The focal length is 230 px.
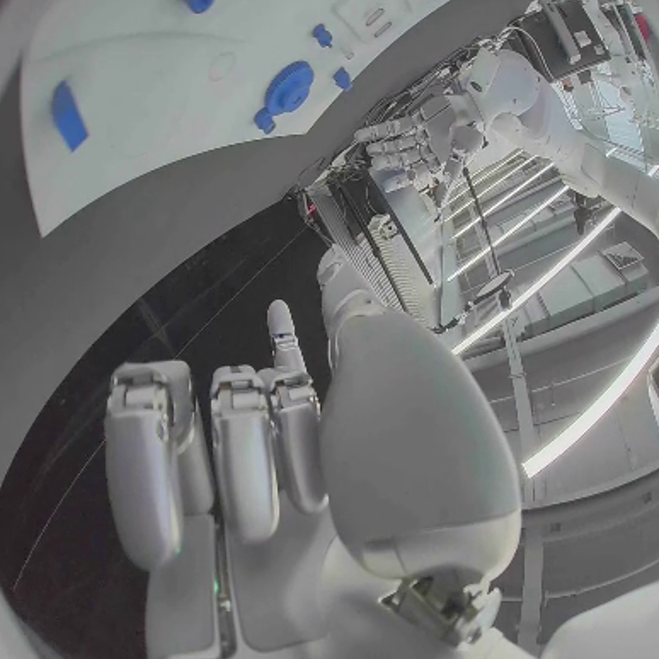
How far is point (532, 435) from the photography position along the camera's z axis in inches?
63.68

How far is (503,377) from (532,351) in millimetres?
546

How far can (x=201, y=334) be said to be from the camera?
700 mm

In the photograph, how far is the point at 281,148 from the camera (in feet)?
1.196

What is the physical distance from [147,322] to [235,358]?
30.4cm

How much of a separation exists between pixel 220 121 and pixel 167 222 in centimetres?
14.0

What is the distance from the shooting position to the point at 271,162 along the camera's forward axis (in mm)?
384

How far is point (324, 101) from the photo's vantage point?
29.8cm

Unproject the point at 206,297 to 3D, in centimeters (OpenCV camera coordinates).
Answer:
(-42.5, -9.2, 73.2)

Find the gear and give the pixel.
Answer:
(288,85)

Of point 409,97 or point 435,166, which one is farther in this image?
point 409,97

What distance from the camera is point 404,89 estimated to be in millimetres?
470

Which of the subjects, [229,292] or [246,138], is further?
[229,292]

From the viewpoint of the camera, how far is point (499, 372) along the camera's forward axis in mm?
2738

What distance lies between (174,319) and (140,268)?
43.1cm

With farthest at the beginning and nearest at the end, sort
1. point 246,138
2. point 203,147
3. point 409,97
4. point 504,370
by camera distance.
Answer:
point 504,370
point 409,97
point 246,138
point 203,147

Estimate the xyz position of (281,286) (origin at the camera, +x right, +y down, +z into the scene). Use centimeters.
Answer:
(-19.4, -13.9, 91.8)

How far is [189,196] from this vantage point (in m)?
0.257
